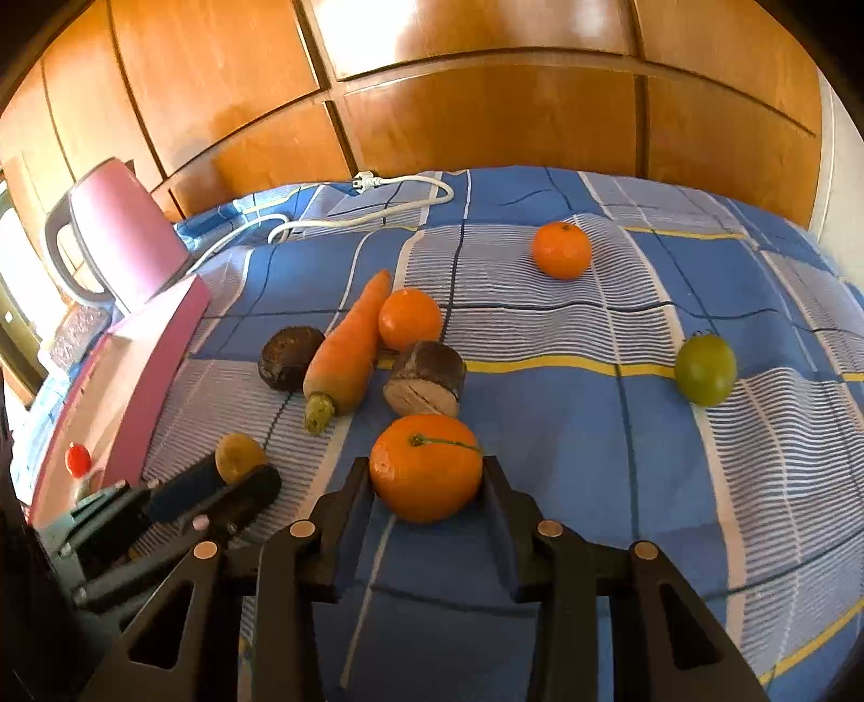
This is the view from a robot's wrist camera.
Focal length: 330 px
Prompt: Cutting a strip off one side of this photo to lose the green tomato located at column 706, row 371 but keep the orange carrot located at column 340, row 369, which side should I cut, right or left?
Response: Right

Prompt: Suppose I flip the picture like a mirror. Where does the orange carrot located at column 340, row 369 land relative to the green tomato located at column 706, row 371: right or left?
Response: Right

